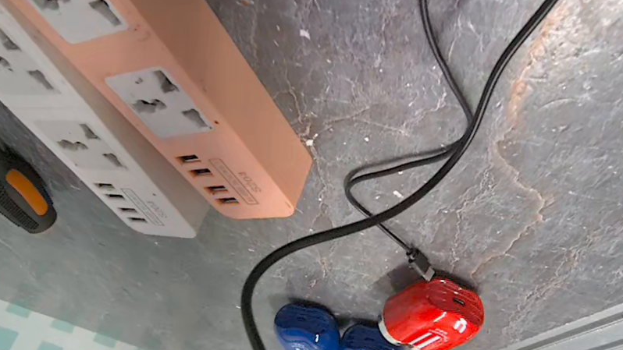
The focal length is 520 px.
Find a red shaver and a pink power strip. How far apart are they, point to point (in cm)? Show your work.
Red shaver: at (432, 315), depth ≈ 33.7 cm
Pink power strip: at (137, 27), depth ≈ 18.5 cm
Gap in the image plane ≈ 16.7 cm
Depth gap = 33.7 − 18.5 = 15.2 cm
Total distance = √(gap in the image plane² + depth gap²) = √(16.7² + 15.2²) = 22.6 cm
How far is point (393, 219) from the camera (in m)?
0.307
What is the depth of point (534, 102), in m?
0.213
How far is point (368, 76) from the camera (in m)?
0.221
